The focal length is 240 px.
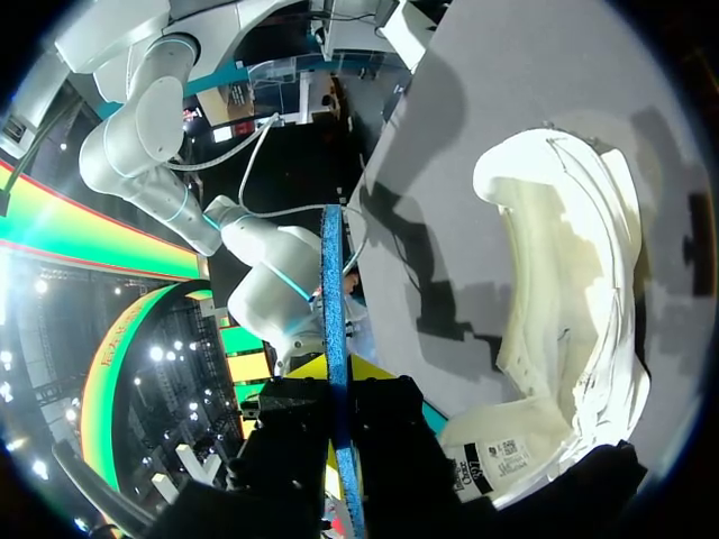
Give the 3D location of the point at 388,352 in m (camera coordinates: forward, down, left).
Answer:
(0.728, 0.272, -0.124)

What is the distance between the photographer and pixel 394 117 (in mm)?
375

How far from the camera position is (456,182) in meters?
0.271

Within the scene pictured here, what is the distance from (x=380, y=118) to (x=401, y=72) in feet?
1.993

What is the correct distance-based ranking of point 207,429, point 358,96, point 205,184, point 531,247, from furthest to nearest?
point 207,429 → point 358,96 → point 205,184 → point 531,247

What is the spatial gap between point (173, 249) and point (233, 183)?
4.244 metres

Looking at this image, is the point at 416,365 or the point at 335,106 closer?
the point at 416,365

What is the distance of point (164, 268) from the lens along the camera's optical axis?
4.437m

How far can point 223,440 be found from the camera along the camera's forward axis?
490.5cm

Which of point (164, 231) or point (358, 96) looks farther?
point (164, 231)

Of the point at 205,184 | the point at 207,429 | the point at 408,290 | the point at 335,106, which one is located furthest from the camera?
the point at 207,429

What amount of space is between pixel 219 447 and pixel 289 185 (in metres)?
7.173

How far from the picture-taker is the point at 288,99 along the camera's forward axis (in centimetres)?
409.6

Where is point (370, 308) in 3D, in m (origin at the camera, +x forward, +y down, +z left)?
(0.858, 0.148, -0.075)

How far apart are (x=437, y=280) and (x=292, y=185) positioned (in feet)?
7.650

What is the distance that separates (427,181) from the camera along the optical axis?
13.33 inches

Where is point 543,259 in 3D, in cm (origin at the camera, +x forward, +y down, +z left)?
(11.5, -0.5, -12.3)

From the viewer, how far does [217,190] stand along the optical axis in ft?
6.991

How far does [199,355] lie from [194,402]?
1444 millimetres

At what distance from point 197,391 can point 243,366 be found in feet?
5.416

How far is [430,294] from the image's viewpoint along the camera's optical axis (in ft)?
1.331

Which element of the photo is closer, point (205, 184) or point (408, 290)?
point (408, 290)

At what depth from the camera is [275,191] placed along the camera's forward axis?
2.338 metres
